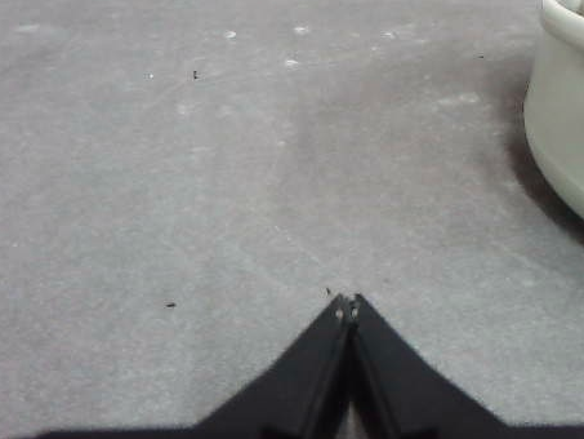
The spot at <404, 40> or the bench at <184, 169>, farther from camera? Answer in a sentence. Of the spot at <404, 40> and the bench at <184, 169>, the one farther from the camera is the spot at <404, 40>.
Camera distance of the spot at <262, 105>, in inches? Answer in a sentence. From where the picture was taken, the spot at <262, 105> is about 16.9 inches away.
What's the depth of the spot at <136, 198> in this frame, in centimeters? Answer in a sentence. Seen from the camera, the spot at <136, 198> lies at a depth of 34.7 centimeters.
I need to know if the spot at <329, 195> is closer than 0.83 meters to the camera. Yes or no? Yes.
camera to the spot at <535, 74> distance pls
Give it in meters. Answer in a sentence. Along the camera's viewing axis, the spot at <535, 74> is 0.296 meters out.
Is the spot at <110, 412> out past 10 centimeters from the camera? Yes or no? Yes.
